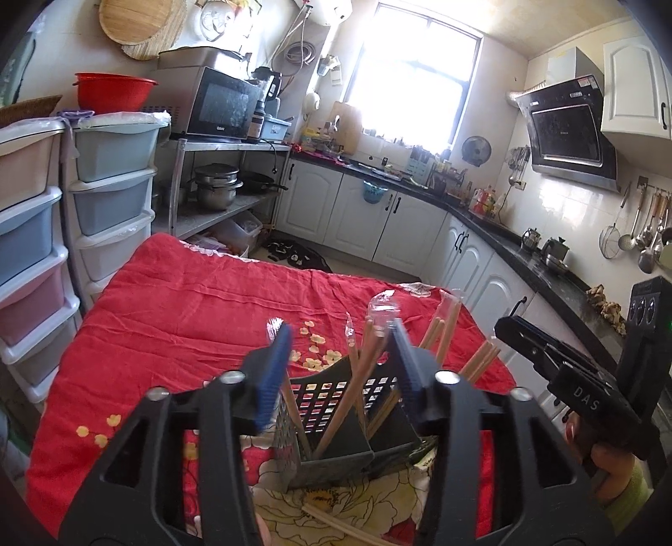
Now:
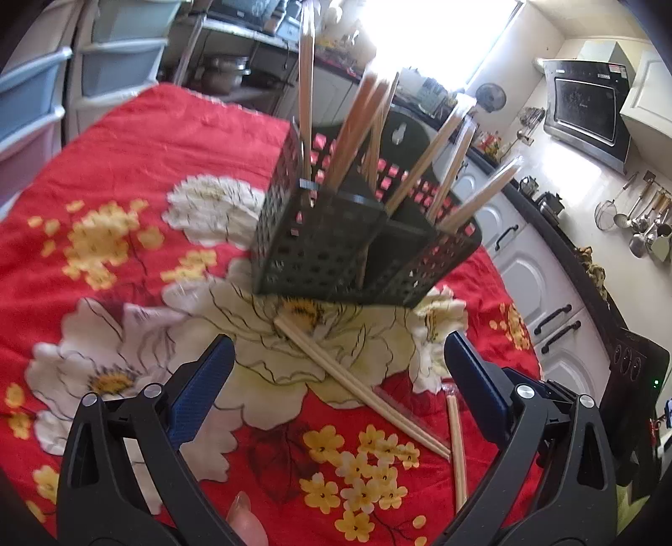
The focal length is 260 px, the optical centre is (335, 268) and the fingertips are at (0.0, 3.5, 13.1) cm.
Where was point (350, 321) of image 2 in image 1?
[360, 497]
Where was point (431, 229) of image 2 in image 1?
[415, 438]
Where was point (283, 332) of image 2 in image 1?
[309, 514]
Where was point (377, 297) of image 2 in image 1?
[383, 471]
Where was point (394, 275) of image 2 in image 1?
[394, 458]
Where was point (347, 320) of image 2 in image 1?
[358, 497]
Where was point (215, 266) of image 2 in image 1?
[248, 473]
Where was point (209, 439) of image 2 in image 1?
out of view
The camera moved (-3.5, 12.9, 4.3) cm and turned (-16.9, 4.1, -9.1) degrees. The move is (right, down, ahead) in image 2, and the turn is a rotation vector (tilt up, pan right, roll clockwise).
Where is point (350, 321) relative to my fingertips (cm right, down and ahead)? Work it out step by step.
In image 1: (360, 497)
Lens distortion: too large to triangulate
Estimated depth: about 20.8 cm
Right of the camera: about 1.3 cm
Down from the camera: about 4.4 cm
Offset = (right, down, depth) - fingertips = (1.3, 4.4, 20.8) - (0.0, 3.5, 13.1) = (1.3, 0.9, 7.7) cm
Between the fingers? no
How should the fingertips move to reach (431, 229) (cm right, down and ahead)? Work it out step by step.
In image 1: (415, 438)
Lens distortion: too large to triangulate
Estimated depth: about 18.3 cm
Right of the camera: about 7.2 cm
Down from the camera: about -2.9 cm
Offset = (right, down, depth) - fingertips = (7.2, -2.9, 18.3) - (0.0, 3.5, 13.1) = (7.2, -6.4, 5.2) cm
Between the fingers? no
